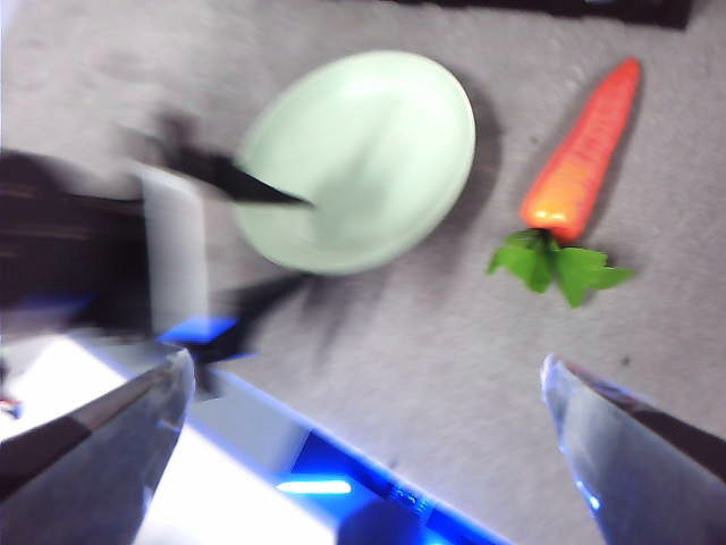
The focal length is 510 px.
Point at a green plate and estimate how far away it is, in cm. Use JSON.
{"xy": [369, 139], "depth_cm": 42.6}
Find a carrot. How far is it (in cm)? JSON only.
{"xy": [560, 199], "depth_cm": 31.6}
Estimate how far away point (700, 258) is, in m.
0.31
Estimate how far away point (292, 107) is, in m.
0.45
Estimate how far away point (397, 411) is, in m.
0.36
